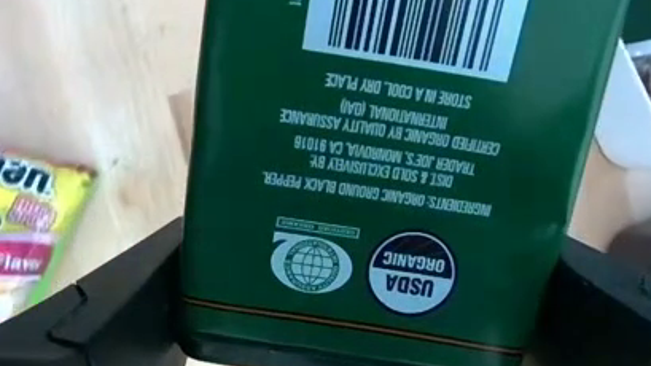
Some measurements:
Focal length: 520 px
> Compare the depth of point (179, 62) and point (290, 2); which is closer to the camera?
Point (290, 2)
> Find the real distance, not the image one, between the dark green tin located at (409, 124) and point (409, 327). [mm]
32 mm
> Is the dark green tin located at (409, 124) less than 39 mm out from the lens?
No
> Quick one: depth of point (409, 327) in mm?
82 mm
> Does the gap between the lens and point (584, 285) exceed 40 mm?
Yes
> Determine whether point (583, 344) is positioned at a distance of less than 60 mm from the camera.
No
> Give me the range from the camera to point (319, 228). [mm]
79 mm
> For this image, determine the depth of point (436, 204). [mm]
78 mm
